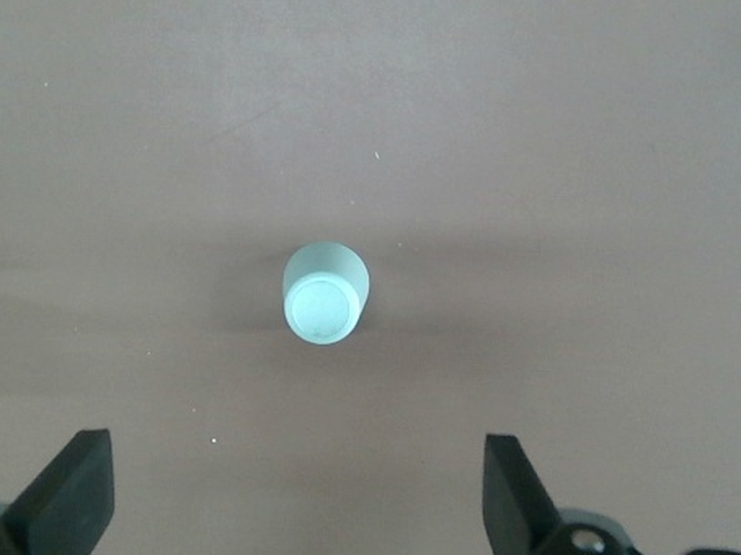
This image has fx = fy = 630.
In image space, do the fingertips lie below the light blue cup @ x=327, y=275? yes
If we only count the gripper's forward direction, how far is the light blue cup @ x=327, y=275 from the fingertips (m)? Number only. 0.303
